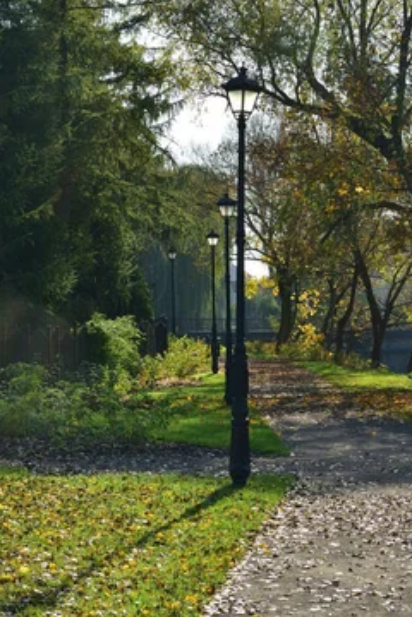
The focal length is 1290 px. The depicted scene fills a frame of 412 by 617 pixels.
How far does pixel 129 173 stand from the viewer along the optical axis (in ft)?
127

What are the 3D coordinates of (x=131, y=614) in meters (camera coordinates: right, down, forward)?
(-0.55, 2.26, 9.59)

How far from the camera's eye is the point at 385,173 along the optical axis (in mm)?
31022

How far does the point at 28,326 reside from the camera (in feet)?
106

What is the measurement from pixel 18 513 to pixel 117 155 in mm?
24039

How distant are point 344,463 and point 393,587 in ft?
29.5

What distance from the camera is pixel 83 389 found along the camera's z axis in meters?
24.8

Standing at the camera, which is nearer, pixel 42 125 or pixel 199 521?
pixel 199 521

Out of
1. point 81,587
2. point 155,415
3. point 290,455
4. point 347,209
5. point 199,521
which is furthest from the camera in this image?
point 347,209

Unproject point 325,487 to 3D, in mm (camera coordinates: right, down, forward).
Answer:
(1603, 2409, 17372)

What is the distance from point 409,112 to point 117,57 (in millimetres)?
9444

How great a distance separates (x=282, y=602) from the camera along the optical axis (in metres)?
10.4

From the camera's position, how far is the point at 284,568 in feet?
38.8

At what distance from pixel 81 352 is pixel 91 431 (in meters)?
11.7

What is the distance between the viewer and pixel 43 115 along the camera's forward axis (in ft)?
112

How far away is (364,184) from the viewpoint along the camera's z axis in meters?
31.2

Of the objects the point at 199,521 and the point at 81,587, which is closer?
the point at 81,587

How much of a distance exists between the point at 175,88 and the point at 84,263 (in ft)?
20.0

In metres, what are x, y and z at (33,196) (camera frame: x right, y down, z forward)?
(-4.58, -2.99, 34.36)

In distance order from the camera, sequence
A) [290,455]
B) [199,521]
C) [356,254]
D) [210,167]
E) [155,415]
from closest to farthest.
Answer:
[199,521] < [290,455] < [155,415] < [356,254] < [210,167]

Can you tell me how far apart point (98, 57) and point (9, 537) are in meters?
25.2

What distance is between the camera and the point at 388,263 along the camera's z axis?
5574 cm

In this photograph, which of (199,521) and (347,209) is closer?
(199,521)
